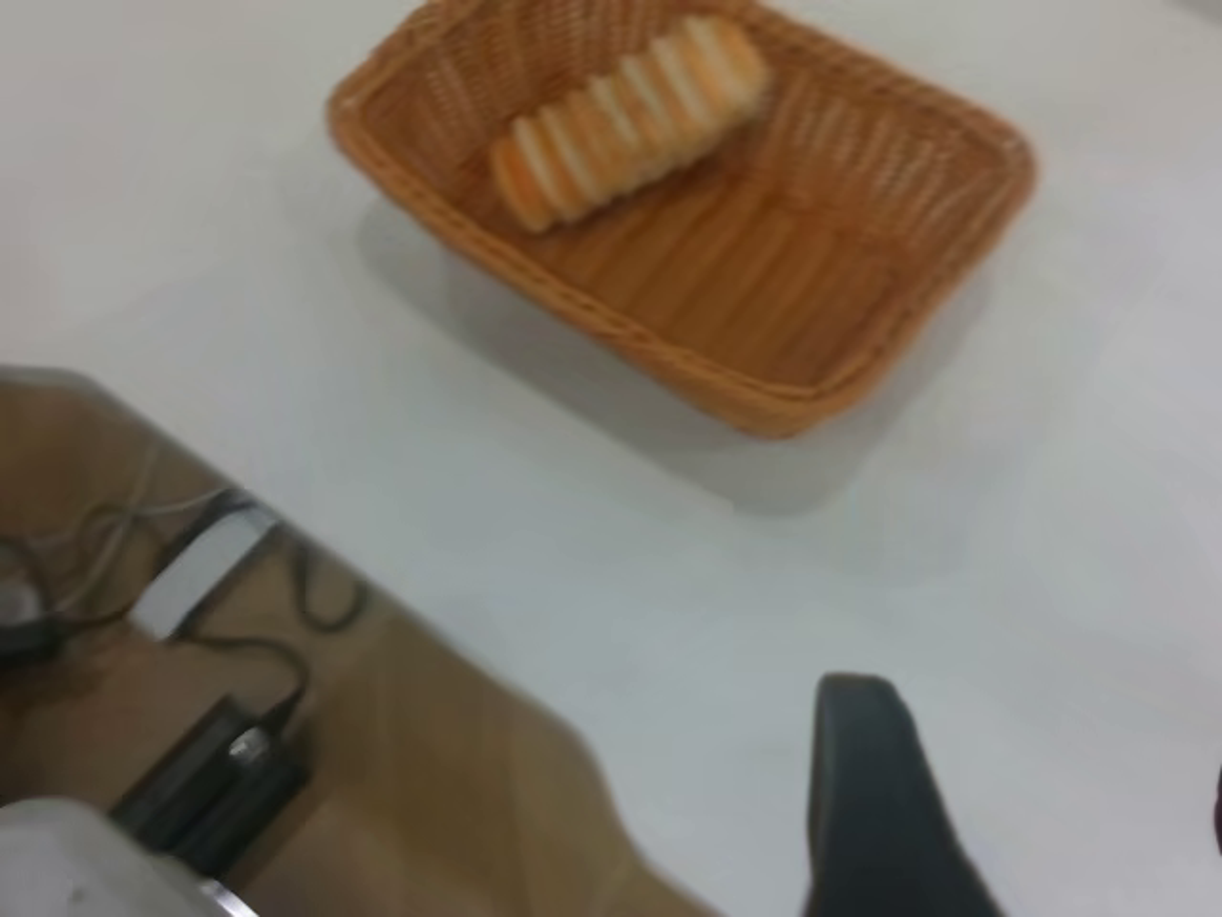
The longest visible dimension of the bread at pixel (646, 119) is 5.7 inches.
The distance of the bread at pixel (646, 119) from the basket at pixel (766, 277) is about 3.9 inches.
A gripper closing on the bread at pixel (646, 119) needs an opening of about 2.2 inches.
